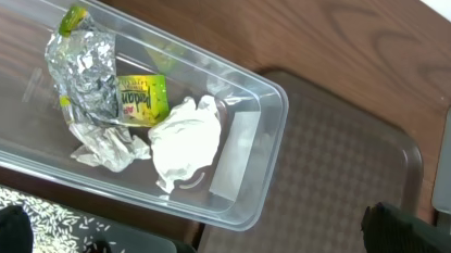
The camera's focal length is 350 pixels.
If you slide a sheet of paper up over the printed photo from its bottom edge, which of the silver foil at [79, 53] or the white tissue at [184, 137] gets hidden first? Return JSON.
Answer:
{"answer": "the white tissue"}
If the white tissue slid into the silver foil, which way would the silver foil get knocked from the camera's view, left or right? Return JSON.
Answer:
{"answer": "left"}
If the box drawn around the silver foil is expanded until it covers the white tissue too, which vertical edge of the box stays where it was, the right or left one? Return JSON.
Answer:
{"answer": "left"}
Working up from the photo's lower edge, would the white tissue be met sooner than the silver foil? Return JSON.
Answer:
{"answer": "yes"}
